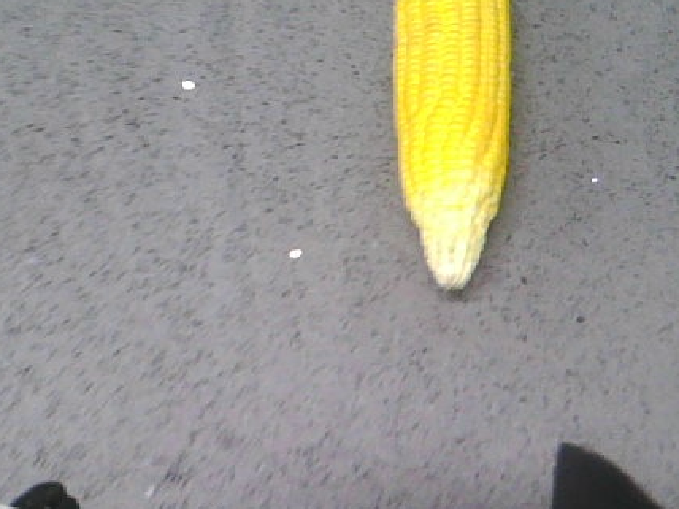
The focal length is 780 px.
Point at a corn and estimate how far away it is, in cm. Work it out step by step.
Location: (452, 108)
Edge pixels: (395, 124), (510, 124)
Apparent size = 510 − 395 = 115 px
Physical size ≈ 4.5 cm
Distance = focal length × physical size ÷ apparent size = 780 × 4.5 ÷ 115 = 30.5 cm
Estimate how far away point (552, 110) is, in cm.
36.5
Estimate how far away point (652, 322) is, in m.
0.315
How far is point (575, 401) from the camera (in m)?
0.298
